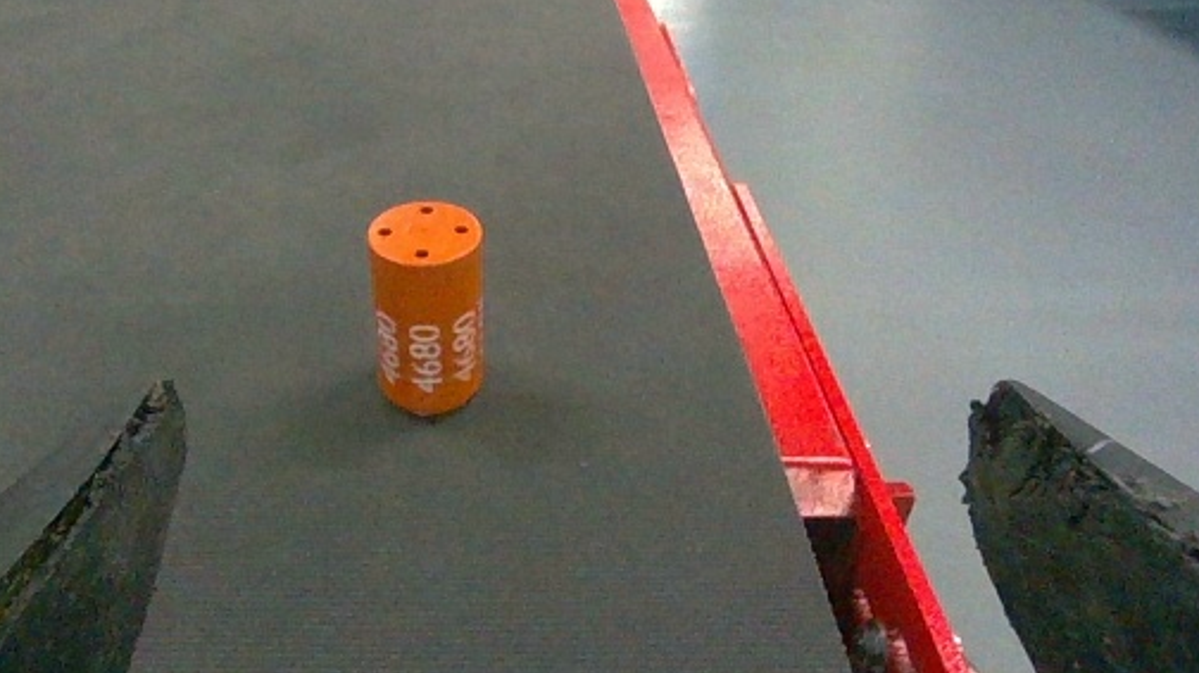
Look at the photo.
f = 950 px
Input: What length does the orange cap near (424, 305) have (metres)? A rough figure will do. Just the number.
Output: 0.09
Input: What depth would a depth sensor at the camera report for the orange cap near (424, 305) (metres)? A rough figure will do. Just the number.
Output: 0.36
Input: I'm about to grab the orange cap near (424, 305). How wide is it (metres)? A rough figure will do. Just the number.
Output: 0.04
